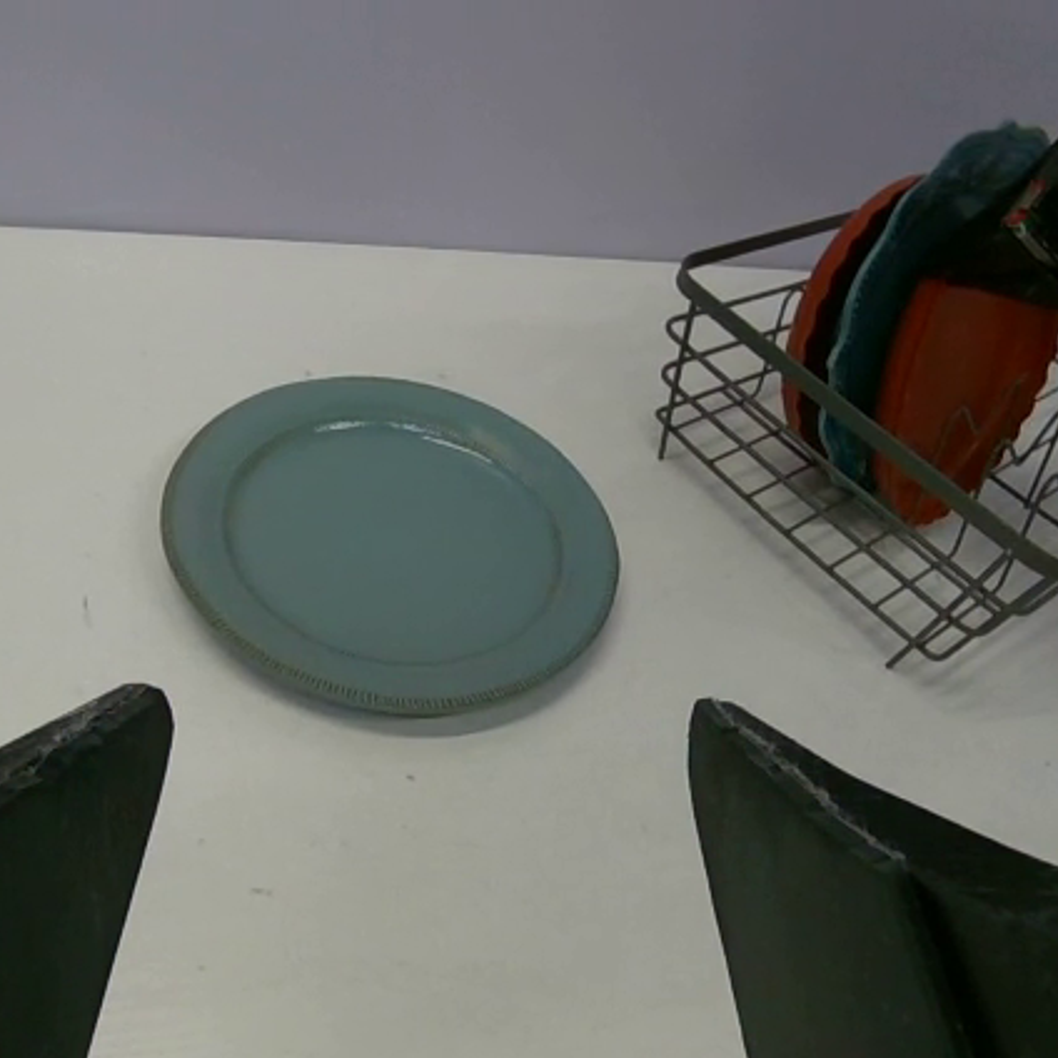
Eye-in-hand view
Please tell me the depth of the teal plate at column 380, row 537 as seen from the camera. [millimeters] Roughly 478 mm.
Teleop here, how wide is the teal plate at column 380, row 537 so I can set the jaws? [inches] Around 8.5 in, I'd say.
